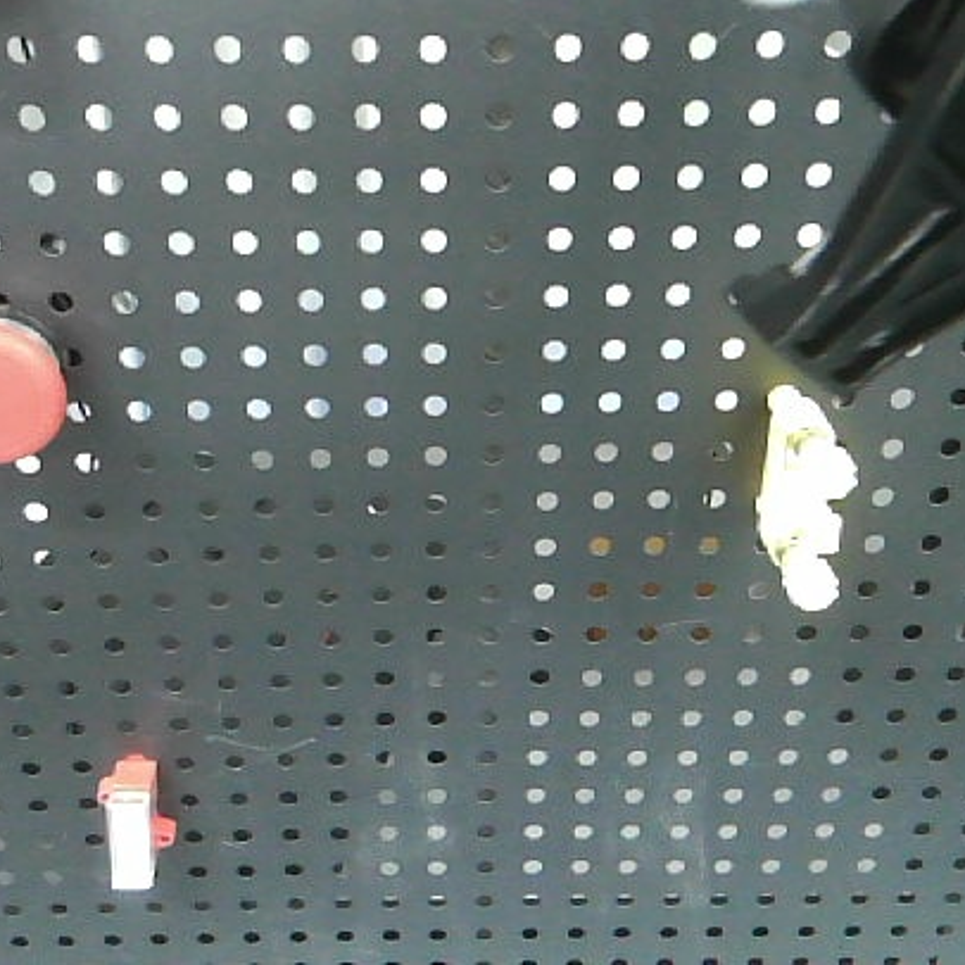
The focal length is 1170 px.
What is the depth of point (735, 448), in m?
0.32
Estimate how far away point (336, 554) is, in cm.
33.7
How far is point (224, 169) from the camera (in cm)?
28.3
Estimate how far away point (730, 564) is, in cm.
34.0
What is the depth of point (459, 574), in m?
0.34
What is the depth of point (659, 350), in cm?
30.8
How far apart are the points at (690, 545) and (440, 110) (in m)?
0.14
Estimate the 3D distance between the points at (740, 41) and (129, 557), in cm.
21.3
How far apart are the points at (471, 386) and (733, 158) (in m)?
0.09
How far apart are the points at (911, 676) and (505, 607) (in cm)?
12.9
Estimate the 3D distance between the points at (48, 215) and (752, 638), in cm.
23.2
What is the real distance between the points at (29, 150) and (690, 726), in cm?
25.4
